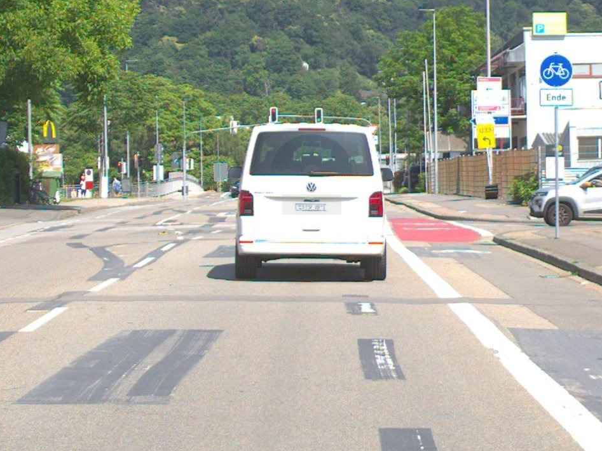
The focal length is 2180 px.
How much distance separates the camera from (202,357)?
55.0 ft

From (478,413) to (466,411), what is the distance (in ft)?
0.78

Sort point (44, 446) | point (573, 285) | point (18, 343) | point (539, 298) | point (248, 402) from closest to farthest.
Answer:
point (44, 446), point (248, 402), point (18, 343), point (539, 298), point (573, 285)

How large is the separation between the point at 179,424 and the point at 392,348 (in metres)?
5.07

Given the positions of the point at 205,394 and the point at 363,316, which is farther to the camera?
the point at 363,316

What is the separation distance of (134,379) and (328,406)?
6.76 ft

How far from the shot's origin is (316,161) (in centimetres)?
2619

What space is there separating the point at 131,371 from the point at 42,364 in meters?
0.76

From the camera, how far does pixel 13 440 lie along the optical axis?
39.8 ft

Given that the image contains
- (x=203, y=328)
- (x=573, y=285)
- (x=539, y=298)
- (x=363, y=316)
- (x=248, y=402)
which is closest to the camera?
(x=248, y=402)

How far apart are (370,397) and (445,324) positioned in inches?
245

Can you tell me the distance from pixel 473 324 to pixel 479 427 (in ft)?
24.6

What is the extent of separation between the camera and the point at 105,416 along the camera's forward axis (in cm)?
1315

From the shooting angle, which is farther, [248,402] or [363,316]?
[363,316]

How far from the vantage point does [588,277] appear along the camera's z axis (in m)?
28.7

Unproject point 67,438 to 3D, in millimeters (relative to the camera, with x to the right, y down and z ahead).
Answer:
(-1310, 1189, 12275)

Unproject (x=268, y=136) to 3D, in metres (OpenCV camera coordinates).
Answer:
(-0.39, -1.07, 26.25)

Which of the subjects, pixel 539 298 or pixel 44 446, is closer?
pixel 44 446

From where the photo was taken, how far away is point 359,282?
26627 millimetres

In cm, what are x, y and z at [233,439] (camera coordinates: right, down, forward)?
(-38, 119, 1225)

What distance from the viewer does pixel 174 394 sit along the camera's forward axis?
1424 cm

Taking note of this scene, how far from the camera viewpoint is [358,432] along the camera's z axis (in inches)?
488

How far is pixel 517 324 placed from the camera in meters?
20.0
